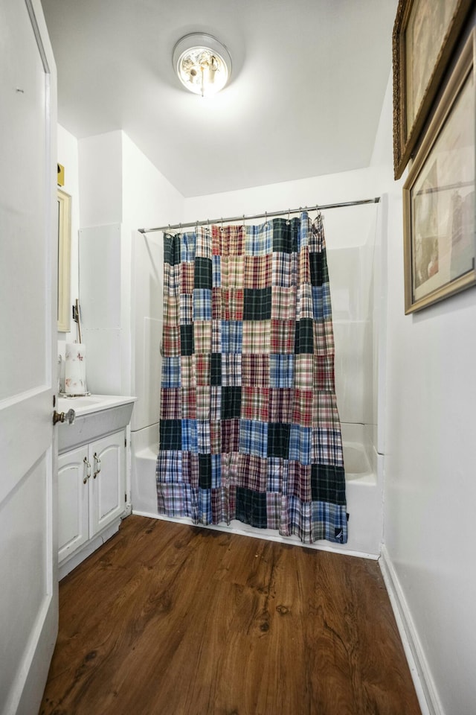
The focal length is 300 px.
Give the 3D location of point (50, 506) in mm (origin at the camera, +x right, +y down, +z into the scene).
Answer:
(-623, 492, 993)

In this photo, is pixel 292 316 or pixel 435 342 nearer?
pixel 435 342

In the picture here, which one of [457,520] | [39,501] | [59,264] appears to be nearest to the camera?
[457,520]

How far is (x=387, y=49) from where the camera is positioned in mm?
1395

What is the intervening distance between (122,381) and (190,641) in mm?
1371

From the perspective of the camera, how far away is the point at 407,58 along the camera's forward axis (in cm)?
112

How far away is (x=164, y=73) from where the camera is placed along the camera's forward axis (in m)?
1.53

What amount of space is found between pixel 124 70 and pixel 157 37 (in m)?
0.28

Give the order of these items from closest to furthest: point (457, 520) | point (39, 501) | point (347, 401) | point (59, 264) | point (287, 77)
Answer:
point (457, 520)
point (39, 501)
point (287, 77)
point (59, 264)
point (347, 401)

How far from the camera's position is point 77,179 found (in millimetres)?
2031

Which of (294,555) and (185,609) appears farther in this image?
(294,555)

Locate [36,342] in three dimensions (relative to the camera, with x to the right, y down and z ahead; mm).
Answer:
(-595, -43, 881)

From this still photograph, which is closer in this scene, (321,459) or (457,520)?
(457,520)

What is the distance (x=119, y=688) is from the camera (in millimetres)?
966

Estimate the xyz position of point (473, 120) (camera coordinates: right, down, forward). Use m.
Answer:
(0.51, -0.51, 0.64)

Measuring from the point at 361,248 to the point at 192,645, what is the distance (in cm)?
257

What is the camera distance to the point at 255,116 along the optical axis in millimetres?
1808

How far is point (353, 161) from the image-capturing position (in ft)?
7.34

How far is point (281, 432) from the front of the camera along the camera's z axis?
1715 millimetres

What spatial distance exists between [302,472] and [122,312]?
4.84ft

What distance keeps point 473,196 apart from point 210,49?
1.47m

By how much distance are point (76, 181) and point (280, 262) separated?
152 centimetres

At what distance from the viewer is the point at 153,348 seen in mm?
2271
